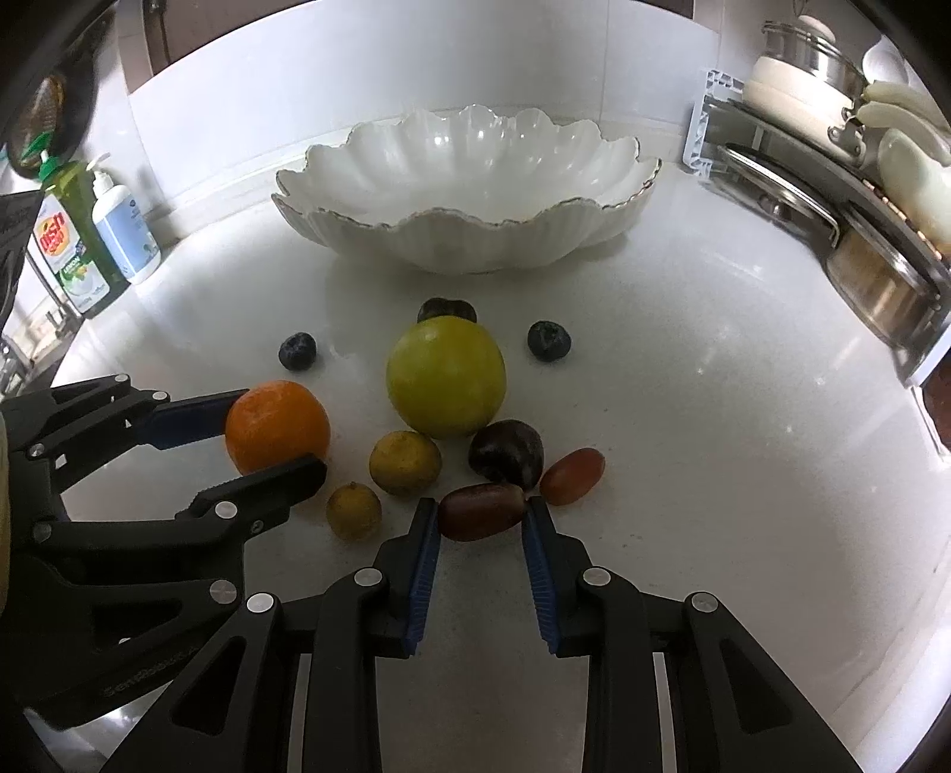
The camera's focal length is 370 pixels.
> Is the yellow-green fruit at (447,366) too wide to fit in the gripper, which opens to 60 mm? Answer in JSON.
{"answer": false}
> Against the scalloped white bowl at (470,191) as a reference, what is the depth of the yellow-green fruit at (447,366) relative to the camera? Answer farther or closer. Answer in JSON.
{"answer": "closer"}
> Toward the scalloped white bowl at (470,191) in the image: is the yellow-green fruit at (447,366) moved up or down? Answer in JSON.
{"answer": "up"}
